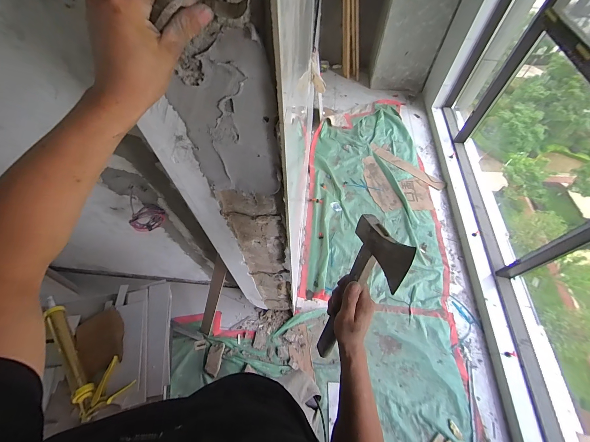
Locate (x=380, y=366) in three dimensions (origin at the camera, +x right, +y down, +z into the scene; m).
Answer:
(0.533, 0.909, 1.612)

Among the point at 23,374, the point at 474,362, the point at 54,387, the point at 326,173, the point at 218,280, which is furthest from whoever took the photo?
the point at 326,173

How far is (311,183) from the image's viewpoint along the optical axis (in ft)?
7.497

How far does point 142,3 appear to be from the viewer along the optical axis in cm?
23.8

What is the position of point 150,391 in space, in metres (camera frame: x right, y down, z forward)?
(-0.493, 0.584, 0.881)

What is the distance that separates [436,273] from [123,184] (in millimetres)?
1988

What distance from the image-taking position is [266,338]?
1648 mm

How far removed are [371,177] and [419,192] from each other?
43.7 cm

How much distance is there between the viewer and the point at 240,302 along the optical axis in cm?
177.4

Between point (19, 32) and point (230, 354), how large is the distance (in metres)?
1.623

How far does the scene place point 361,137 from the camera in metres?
2.569

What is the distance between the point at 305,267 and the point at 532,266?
4.578 feet

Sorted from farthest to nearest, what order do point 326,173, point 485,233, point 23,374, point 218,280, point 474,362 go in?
point 326,173
point 485,233
point 474,362
point 218,280
point 23,374

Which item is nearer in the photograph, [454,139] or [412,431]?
[412,431]

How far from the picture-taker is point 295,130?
2574 millimetres

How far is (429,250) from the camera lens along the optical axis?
1.965 meters

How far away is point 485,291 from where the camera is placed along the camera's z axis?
1819 mm

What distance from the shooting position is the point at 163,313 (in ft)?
3.329

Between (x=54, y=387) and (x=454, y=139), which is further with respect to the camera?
(x=454, y=139)

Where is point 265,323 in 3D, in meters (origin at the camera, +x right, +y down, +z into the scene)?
(-0.191, 0.676, 1.692)

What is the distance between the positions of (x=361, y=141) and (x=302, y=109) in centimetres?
66.8

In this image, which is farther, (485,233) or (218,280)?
(485,233)

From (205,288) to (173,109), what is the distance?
1.574 meters
